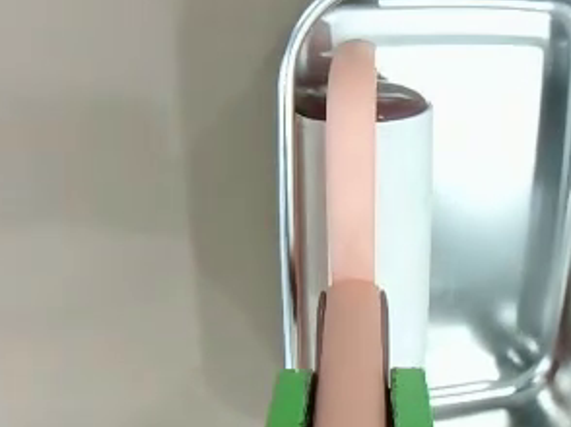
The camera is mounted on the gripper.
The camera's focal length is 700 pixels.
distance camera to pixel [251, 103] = 9.1 in
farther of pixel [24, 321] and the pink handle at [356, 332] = pixel [24, 321]
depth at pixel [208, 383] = 10.5 in
